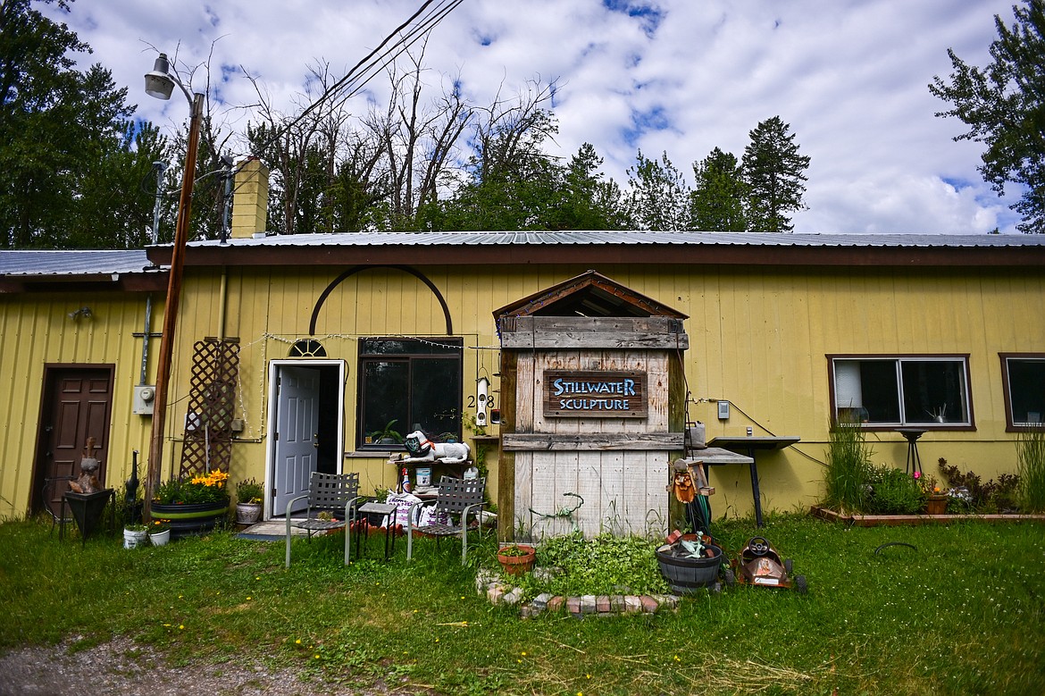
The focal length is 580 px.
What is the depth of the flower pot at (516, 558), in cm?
445.3
